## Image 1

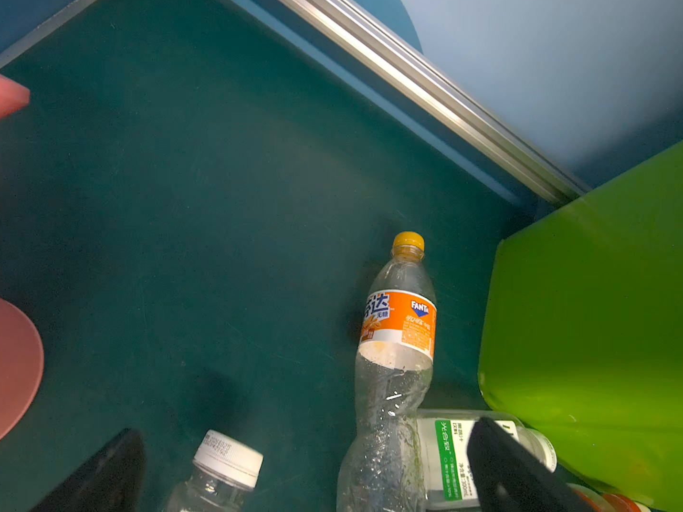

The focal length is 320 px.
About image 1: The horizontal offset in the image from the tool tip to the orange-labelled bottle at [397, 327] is 79 mm to the right.
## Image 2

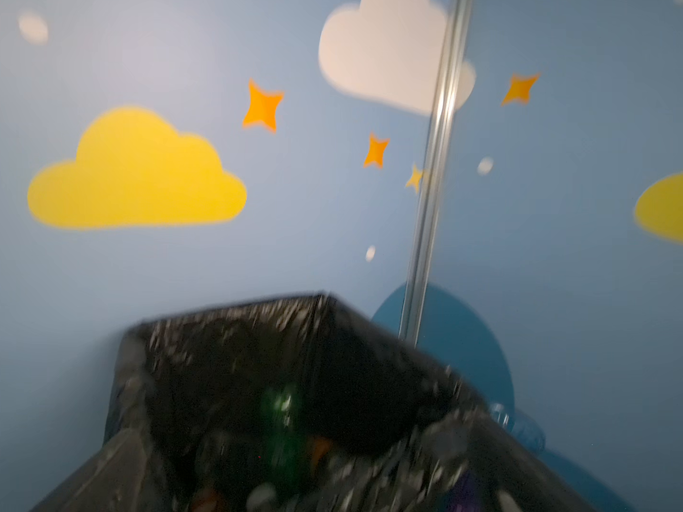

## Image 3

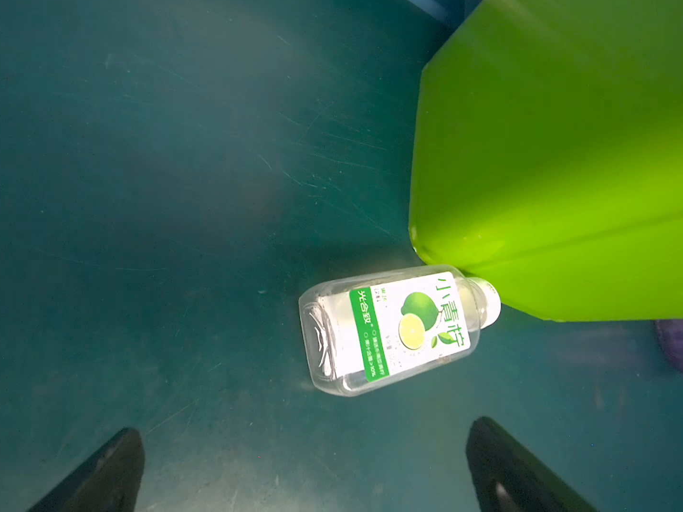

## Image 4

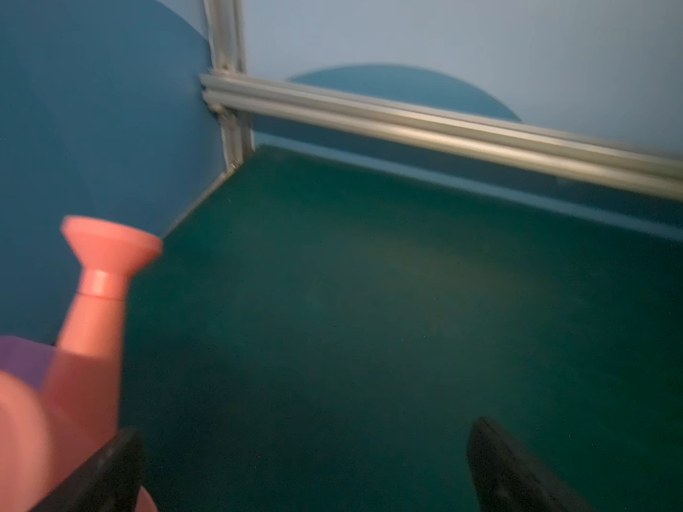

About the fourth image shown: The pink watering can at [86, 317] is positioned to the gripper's left.
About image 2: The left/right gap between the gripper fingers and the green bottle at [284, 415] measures 22 mm to the left.
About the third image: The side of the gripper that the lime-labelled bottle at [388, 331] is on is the right.
